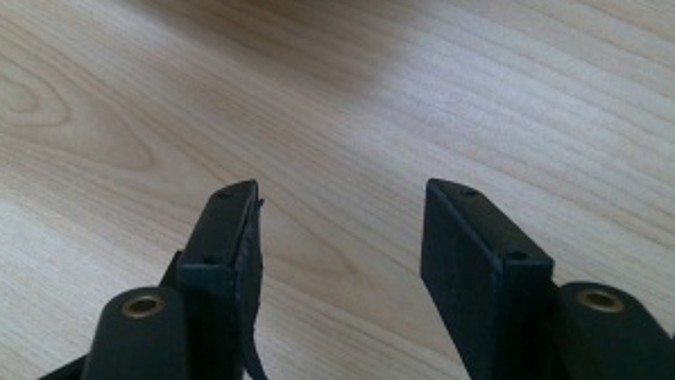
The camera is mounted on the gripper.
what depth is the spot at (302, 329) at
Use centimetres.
16.3 cm.
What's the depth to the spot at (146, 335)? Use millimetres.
Maybe 62 mm.
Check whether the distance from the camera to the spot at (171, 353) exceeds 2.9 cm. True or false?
True.
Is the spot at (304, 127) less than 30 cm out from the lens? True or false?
True.
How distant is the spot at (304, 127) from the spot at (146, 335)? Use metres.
They're about 0.121 m apart.
